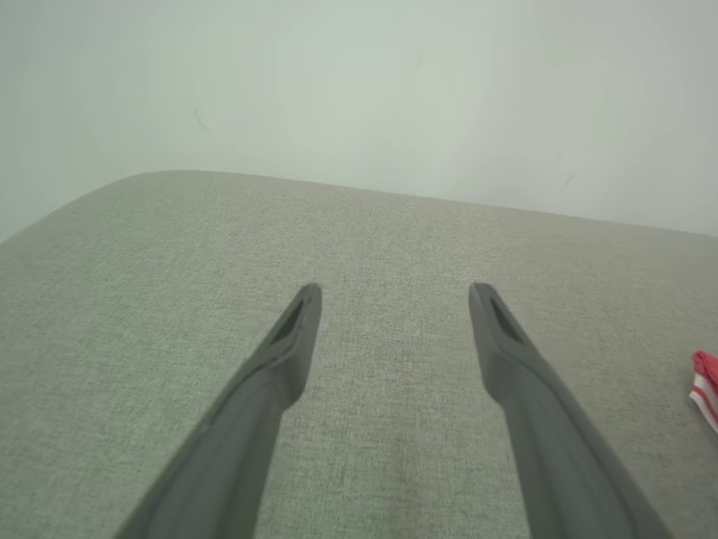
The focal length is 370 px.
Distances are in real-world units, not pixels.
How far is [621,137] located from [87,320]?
677mm

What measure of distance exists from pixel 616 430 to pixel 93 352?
291 millimetres

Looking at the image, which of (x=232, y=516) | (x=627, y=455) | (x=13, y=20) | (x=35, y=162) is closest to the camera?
(x=232, y=516)

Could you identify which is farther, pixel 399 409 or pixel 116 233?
pixel 116 233

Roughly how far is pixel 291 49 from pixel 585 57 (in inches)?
15.91

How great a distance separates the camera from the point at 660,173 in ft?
1.753

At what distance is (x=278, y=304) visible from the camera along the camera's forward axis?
243mm

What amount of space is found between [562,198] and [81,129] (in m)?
0.781

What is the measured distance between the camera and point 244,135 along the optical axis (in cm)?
58.0

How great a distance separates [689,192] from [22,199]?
1.148 meters

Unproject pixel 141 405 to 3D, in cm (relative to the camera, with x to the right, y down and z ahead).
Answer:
(-10.8, 6.8, 18.4)

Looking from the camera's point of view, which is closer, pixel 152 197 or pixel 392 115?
pixel 152 197

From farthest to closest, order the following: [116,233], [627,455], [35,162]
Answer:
[35,162]
[116,233]
[627,455]

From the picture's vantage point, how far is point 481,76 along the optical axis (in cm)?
50.2

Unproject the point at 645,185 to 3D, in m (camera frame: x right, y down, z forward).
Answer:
(0.466, -0.139, 0.548)

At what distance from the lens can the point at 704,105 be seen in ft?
1.574

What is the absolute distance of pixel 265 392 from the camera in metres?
0.075

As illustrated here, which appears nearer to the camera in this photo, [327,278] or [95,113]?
[327,278]

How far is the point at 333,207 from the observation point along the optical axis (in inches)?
14.80

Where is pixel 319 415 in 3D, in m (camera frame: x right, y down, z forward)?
(-0.019, 0.073, 0.180)

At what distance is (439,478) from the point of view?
15.7cm

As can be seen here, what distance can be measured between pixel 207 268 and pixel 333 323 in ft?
0.361

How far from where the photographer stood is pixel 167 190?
0.403 m
